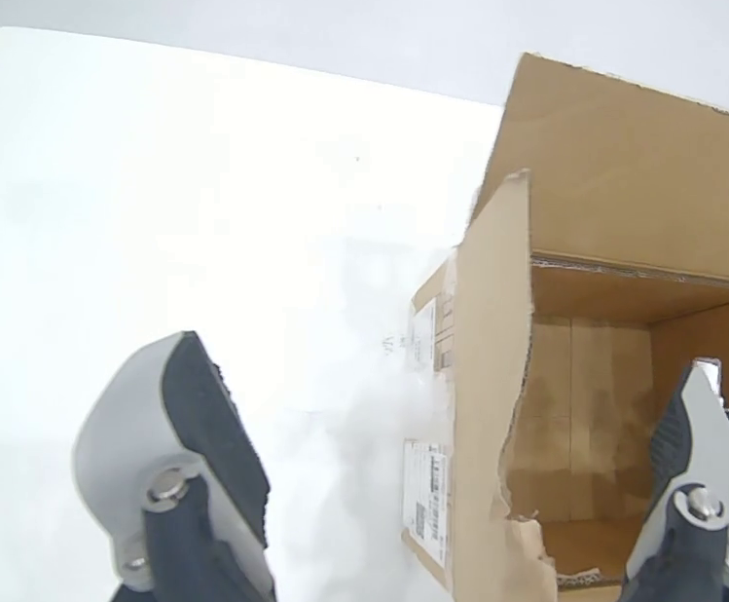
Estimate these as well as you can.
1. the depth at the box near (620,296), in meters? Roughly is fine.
0.40 m
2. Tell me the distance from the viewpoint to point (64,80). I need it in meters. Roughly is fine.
0.48 m
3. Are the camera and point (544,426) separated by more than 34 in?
No
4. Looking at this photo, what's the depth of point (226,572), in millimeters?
72 mm
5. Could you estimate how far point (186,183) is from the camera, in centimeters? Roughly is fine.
47 cm
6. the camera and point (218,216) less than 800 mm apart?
Yes
